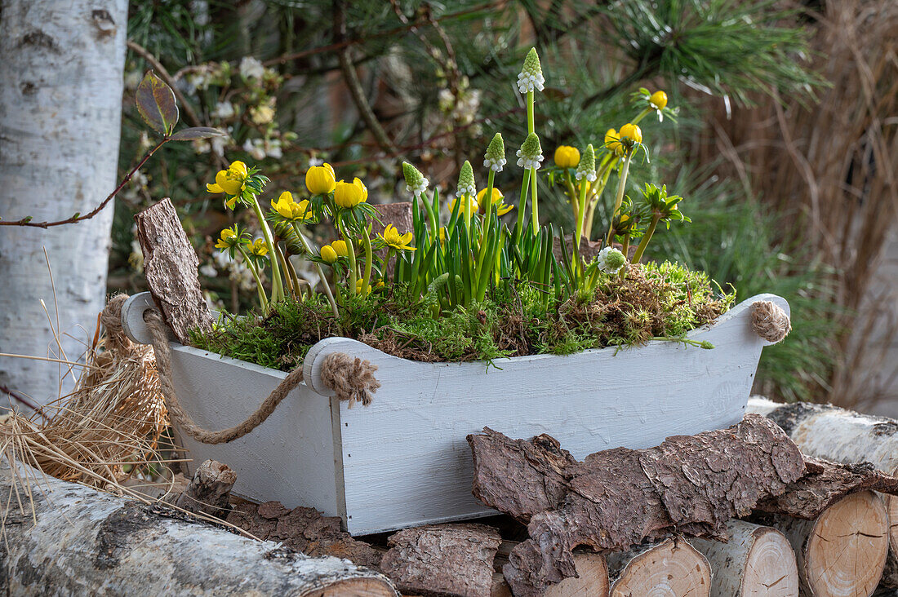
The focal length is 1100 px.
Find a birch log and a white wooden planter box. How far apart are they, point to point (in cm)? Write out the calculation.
Birch log: at (751, 562), depth ≈ 80.1 cm
White wooden planter box: at (451, 407), depth ≈ 73.4 cm
Gap across the image ≈ 24.9 cm
Depth gap = 80.1 − 73.4 = 6.7 cm
Total distance = √(gap across the image² + depth gap²) = √(24.9² + 6.7²) = 25.8 cm
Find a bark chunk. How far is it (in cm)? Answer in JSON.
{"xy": [171, 269], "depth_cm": 81.3}
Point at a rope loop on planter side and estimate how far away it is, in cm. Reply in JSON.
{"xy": [332, 375], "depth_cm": 66.8}
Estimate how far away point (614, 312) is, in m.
0.799
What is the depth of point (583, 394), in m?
0.778
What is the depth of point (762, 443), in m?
0.802
